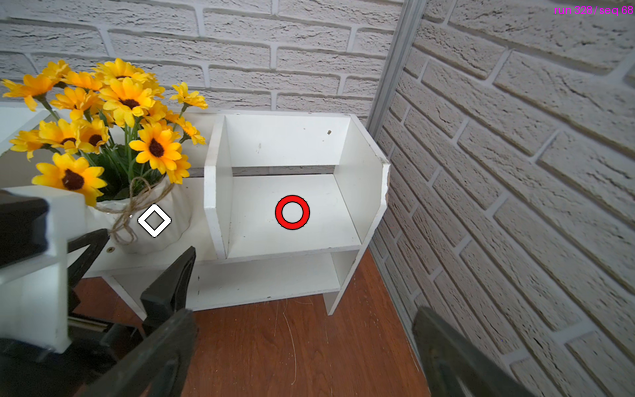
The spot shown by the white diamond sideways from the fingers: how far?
Left by 169 mm.
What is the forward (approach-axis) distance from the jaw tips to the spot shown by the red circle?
About 231 mm.
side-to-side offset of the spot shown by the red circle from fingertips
Left by 28 mm.
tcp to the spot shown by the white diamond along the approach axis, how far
About 142 mm.
